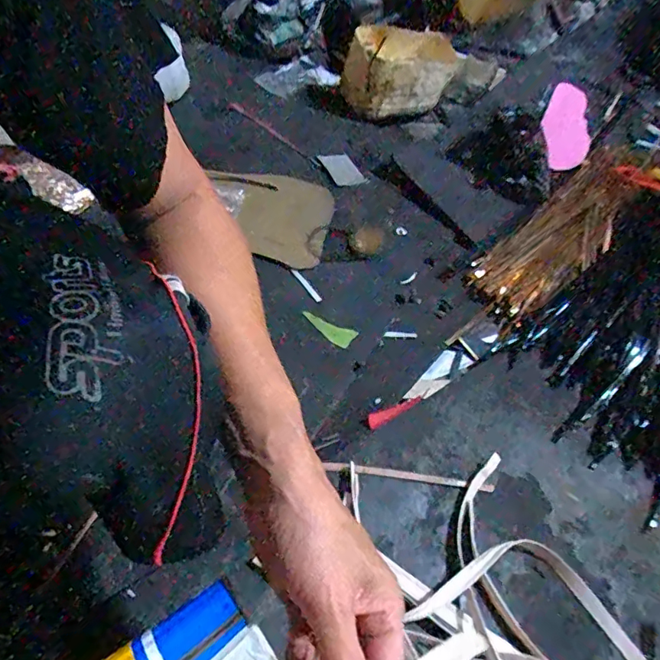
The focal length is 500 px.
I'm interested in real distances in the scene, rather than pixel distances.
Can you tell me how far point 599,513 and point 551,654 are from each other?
15.0cm

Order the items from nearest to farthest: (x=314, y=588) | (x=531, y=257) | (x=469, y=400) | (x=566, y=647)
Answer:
(x=314, y=588) < (x=566, y=647) < (x=469, y=400) < (x=531, y=257)

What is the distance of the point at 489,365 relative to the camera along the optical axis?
66.2 cm

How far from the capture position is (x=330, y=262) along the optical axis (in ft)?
2.359

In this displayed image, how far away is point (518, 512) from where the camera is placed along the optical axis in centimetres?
52.6

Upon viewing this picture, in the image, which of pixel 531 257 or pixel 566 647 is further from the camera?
pixel 531 257

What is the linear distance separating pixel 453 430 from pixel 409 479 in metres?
0.092

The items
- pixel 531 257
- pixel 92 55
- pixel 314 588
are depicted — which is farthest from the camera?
pixel 531 257

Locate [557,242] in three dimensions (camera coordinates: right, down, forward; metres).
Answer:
(0.294, -0.113, 0.639)

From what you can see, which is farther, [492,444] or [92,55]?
[492,444]

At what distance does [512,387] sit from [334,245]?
311mm

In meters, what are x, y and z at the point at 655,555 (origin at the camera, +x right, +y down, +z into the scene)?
(0.330, 0.228, 0.503)

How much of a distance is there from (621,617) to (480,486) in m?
0.167

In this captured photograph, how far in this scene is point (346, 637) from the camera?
0.243 meters

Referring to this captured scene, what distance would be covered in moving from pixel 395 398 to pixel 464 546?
0.612ft

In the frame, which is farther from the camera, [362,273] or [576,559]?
[362,273]

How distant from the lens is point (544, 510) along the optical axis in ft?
1.731

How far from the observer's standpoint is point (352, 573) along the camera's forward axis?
0.264 m

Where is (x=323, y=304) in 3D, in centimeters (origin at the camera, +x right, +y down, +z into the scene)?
(-0.8, -3.5, 67.8)

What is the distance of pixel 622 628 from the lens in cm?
46.5

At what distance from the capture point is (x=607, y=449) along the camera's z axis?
1.830 ft

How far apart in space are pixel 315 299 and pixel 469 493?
31.3 centimetres

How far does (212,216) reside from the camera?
1.162ft
